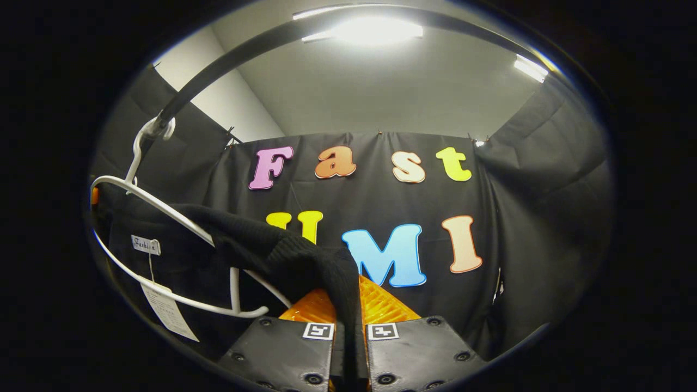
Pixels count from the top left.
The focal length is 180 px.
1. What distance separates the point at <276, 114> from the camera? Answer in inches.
Close to 91.4 in.
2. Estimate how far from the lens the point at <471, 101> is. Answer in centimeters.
163.4 cm.
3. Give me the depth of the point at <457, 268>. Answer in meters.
Close to 0.557 m.
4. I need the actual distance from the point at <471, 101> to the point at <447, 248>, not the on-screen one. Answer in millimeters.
approx 2479 mm
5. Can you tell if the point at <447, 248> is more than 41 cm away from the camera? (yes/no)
Yes
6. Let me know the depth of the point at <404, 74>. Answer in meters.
The point at <404, 74> sits about 1.529 m away.
